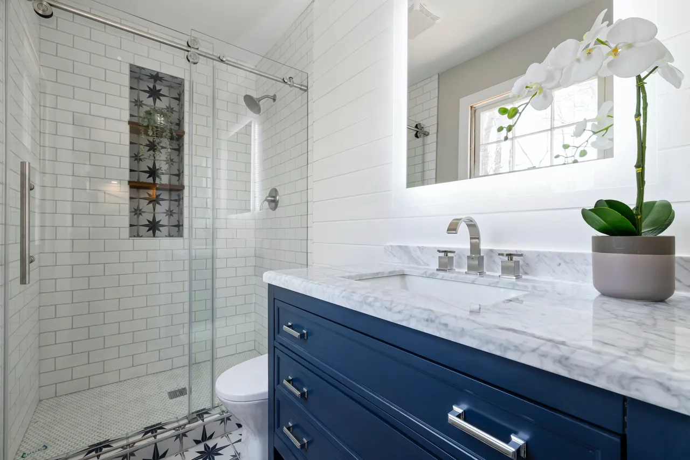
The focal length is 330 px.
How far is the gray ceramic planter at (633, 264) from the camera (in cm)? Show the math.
Endpoints: (592, 268), (675, 268)
Actual size ≈ 17.1 cm
Size in pixels = 675 − 592 = 83 px
Distance from the camera = focal length × actual size ÷ size in pixels = 330 × 17.1 ÷ 83 = 68.0 cm
